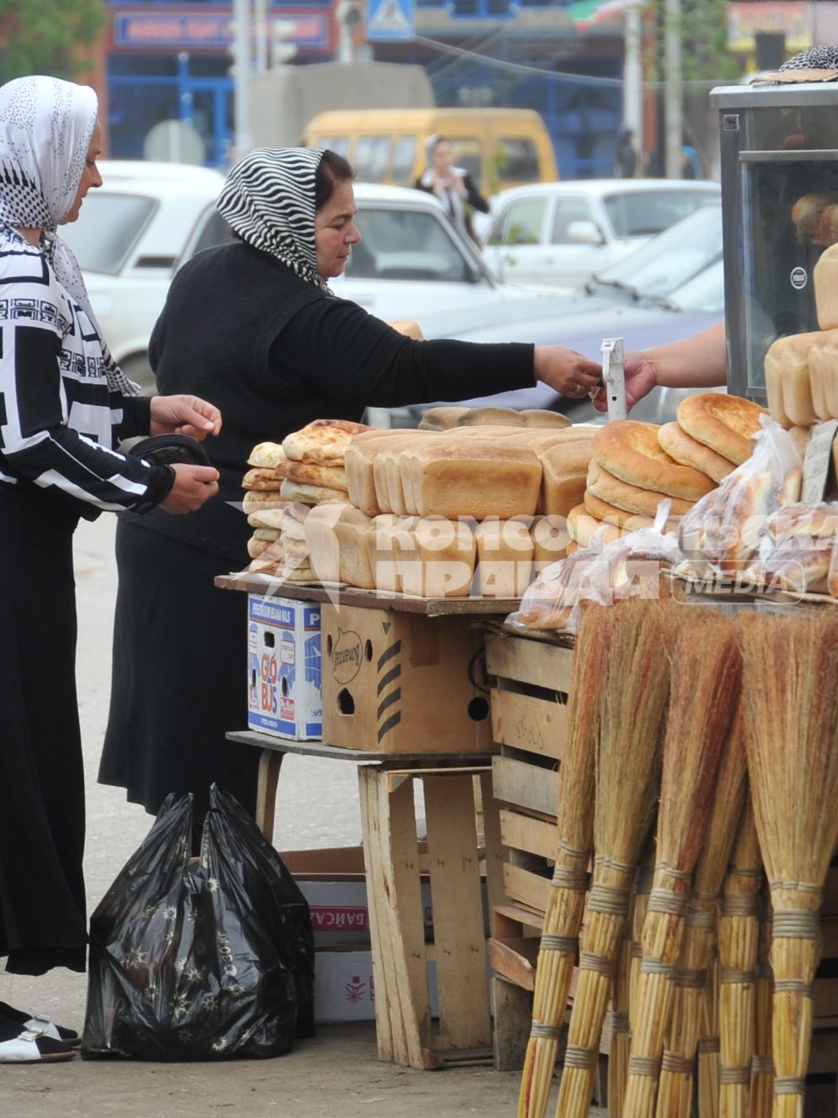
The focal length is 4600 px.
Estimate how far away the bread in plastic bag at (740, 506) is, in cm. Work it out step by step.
Edge pixels: (788, 432), (678, 570)
Actual size ≈ 32.7 cm
Size in pixels = sqrt((788 - 678)^2 + (570 - 432)^2) = 176 px
Depth = focal length * actual size / size in pixels = 4600 * 32.7 / 176 = 854.7 cm
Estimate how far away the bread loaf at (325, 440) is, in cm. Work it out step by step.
Edge pixels: (282, 448), (369, 429)
Actual size ≈ 19.8 cm
Size in pixels = sqrt((369 - 282)^2 + (448 - 429)^2) = 89 px
Depth = focal length * actual size / size in pixels = 4600 * 19.8 / 89 = 1023.4 cm
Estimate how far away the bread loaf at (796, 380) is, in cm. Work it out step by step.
Edge pixels: (797, 333), (786, 427)
Actual size ≈ 19.3 cm
Size in pixels = sqrt((797 - 786)^2 + (427 - 333)^2) = 95 px
Depth = focal length * actual size / size in pixels = 4600 * 19.3 / 95 = 934.5 cm
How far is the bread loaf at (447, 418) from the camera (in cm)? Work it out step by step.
Edge pixels: (418, 427), (471, 408)
Actual size ≈ 13.6 cm
Size in pixels = sqrt((471 - 418)^2 + (427 - 408)^2) = 56 px
Depth = focal length * actual size / size in pixels = 4600 * 13.6 / 56 = 1117.1 cm
